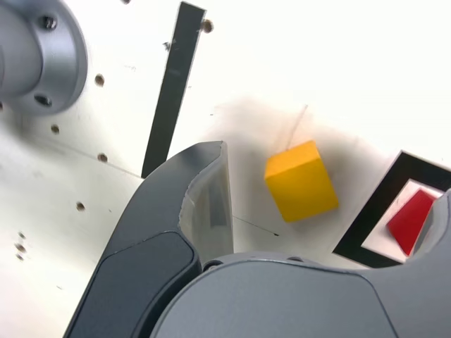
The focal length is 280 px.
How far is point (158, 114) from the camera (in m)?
0.23
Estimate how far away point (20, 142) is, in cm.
26.8
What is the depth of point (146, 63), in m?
0.21
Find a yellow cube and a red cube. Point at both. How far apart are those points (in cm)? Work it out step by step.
Yellow cube: at (301, 180), depth: about 18.5 cm
Red cube: at (410, 220), depth: about 22.0 cm
Difference across the image: about 10.5 cm
Depth difference = 22.0 - 18.5 = 3.5 cm
Total distance = sqrt(difference across the image^2 + depth difference^2) = sqrt(10.5^2 + 3.5^2) = 11.1 cm
